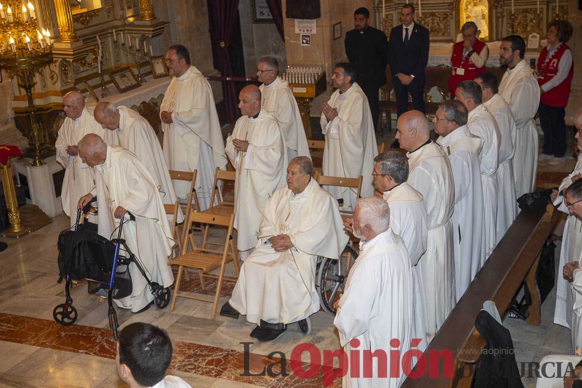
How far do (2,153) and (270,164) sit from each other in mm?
3511

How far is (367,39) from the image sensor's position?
10.3 m

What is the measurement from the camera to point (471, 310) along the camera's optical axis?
5035 mm

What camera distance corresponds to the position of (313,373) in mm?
5355

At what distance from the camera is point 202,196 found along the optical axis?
28.2 feet

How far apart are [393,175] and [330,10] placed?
6756 mm

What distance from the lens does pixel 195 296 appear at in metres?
6.61

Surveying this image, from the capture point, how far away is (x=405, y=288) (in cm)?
424

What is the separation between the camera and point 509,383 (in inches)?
170

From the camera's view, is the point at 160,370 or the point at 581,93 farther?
the point at 581,93

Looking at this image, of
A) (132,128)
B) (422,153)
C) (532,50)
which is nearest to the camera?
(422,153)

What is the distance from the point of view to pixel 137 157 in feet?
24.1

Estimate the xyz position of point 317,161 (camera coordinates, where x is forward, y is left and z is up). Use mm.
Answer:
(10586, -413, 504)

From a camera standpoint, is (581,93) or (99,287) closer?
(99,287)

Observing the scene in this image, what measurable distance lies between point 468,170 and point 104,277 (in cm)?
334

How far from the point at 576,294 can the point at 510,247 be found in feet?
4.42

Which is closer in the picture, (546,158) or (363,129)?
(363,129)

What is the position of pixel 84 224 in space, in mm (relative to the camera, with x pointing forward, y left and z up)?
(6434, 1958, -292)

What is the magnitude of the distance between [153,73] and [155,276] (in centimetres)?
516

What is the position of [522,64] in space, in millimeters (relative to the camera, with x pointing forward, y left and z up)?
(7926, -2707, 1517)

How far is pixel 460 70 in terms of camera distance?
982cm

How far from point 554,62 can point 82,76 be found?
671 centimetres

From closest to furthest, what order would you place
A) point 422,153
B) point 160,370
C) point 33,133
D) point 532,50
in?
point 160,370 < point 422,153 < point 33,133 < point 532,50
